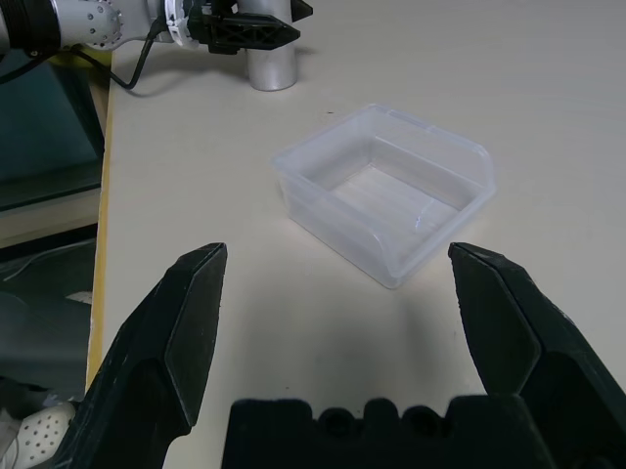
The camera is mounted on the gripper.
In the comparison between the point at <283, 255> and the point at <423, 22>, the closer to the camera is the point at <283, 255>.
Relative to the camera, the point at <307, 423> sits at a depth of 0.060 meters.
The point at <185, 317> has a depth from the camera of 0.087 meters.
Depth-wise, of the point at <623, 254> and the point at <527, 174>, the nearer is the point at <623, 254>.
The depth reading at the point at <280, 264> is 0.222 meters.
